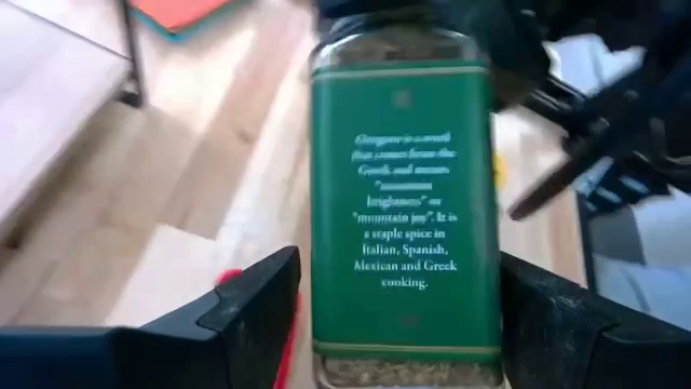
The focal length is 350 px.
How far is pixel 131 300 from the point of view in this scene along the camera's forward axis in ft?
0.77

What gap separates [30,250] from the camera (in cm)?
22.4

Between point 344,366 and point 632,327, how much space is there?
0.05 meters

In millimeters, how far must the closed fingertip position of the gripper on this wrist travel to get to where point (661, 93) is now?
112

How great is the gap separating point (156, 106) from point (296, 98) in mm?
127

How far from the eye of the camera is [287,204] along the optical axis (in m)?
0.30

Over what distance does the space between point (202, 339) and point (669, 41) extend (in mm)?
158

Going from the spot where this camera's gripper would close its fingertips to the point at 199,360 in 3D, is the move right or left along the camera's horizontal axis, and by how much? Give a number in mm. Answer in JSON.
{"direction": "left", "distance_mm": 32}

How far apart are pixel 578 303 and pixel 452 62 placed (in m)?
0.06

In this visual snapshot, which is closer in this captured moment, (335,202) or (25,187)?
(335,202)

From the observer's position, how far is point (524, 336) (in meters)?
0.08

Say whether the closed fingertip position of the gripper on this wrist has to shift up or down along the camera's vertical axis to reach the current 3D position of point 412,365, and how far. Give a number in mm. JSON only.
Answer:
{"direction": "down", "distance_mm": 18}

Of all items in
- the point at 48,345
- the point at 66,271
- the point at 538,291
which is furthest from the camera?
the point at 66,271

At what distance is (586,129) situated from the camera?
1.635 feet

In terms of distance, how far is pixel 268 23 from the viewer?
0.38 meters

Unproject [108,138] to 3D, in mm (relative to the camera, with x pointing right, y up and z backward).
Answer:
(-186, 45, -268)

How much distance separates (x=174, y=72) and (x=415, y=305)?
1.053 ft

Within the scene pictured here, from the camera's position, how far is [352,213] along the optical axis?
0.257 feet

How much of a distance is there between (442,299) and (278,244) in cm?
22.7

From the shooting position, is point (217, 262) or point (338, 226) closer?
point (338, 226)

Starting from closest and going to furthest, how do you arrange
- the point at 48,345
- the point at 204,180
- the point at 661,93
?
the point at 48,345 < the point at 661,93 < the point at 204,180

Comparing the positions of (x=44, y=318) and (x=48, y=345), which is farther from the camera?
(x=44, y=318)

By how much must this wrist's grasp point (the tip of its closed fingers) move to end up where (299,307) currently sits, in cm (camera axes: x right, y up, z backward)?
(-4.8, -6.8, -16.7)

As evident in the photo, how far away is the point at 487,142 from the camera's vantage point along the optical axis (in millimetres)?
78

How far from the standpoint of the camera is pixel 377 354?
7.6 cm

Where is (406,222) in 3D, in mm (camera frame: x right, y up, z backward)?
(13, -5, -77)

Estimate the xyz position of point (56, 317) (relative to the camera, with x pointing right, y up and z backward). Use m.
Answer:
(-0.182, -0.075, -0.216)
